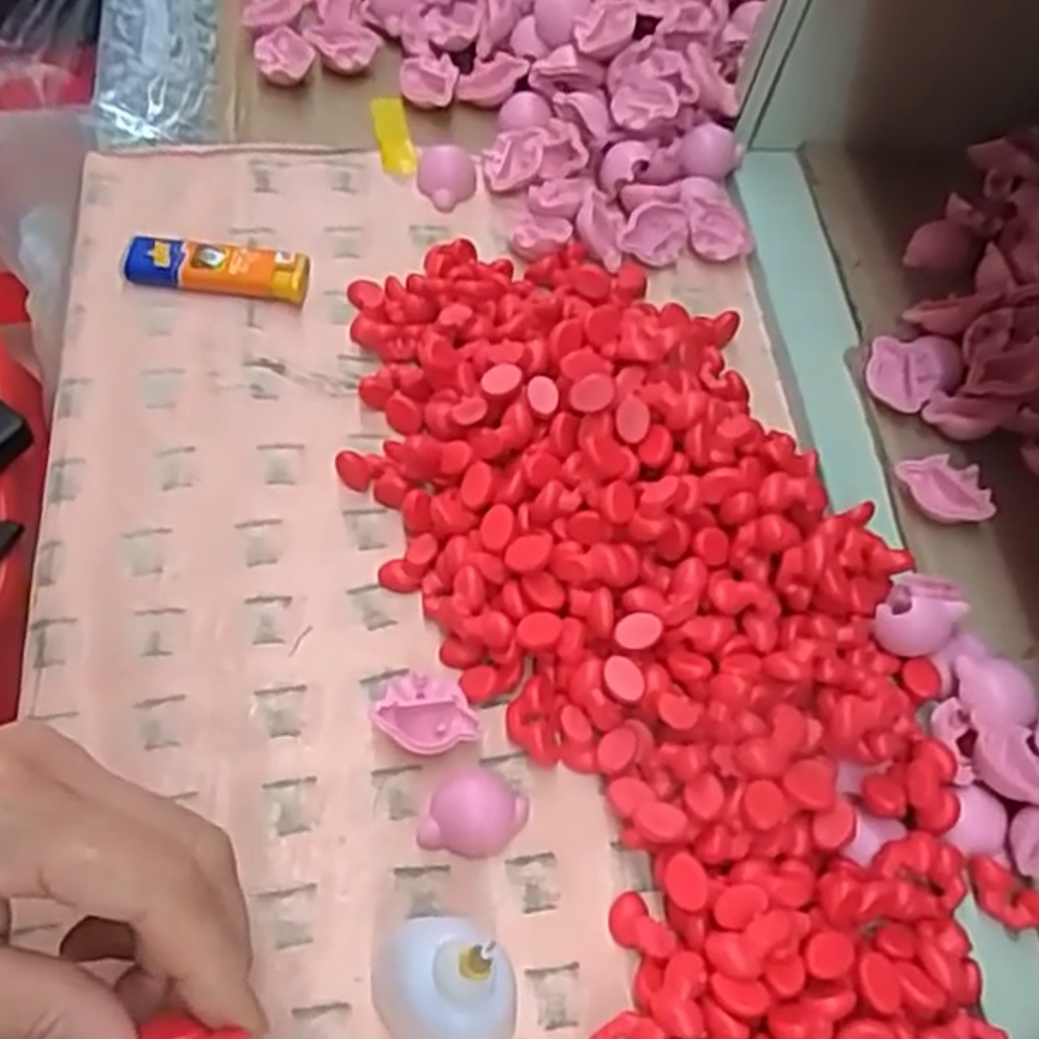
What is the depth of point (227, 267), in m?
0.431
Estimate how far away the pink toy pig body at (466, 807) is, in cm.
34.1
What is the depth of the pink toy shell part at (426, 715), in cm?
35.4
